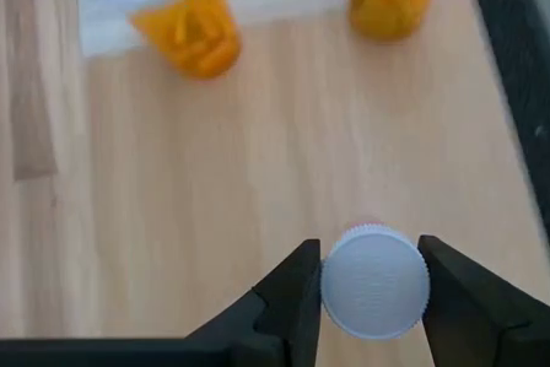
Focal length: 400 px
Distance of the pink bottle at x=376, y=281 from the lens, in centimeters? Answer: Close to 9.2 centimeters.
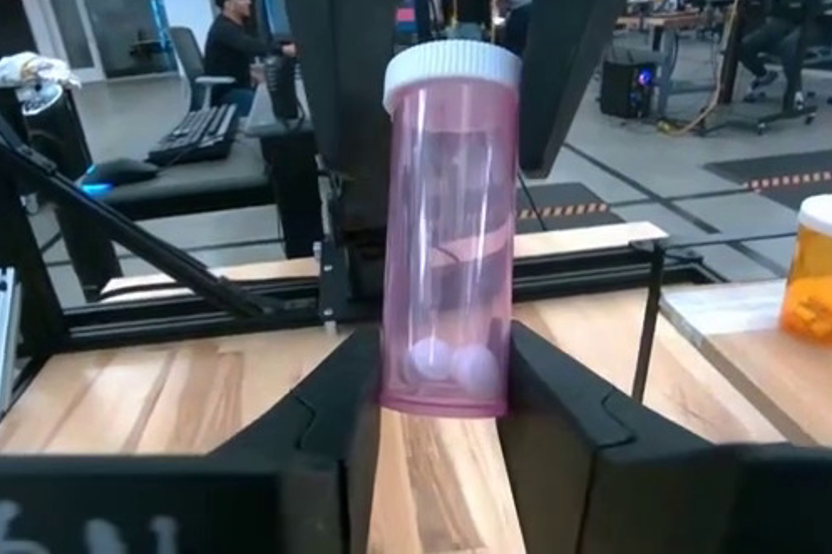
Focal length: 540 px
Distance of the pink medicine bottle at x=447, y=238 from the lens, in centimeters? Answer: Close to 9.1 centimeters.
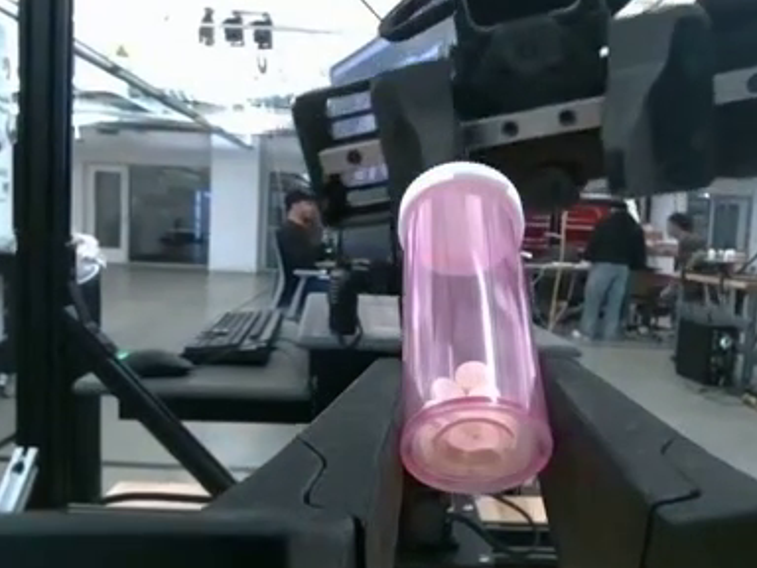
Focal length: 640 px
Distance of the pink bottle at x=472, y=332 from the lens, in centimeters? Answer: Close to 10.0 centimeters.
